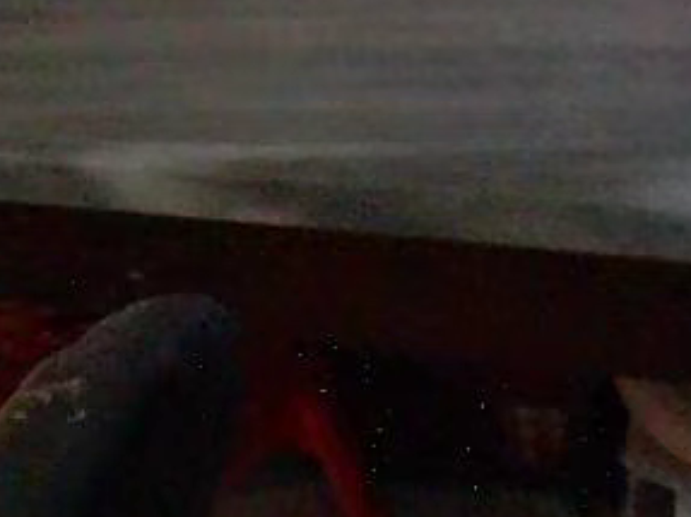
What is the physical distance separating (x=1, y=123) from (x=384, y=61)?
0.113 meters

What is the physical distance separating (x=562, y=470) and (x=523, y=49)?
0.764m

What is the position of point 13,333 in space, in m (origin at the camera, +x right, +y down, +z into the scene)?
(-0.184, 0.042, 0.570)

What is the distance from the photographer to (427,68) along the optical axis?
29.0cm

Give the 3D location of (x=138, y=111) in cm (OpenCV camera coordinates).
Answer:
(-5.9, -4.2, 29.2)

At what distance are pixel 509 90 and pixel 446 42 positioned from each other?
3.6 cm

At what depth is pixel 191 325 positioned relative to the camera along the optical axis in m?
0.091

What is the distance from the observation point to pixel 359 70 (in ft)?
0.966

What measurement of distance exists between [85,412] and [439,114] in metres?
0.206

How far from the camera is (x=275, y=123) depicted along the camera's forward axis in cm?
27.6

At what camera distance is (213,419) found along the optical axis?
0.093 meters

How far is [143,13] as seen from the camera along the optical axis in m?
0.345

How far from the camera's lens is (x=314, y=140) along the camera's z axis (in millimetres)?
266

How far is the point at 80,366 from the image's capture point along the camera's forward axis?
8.0cm

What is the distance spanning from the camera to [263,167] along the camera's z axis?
262 mm

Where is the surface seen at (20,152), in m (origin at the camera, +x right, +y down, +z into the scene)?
(-0.089, -0.029, 0.285)
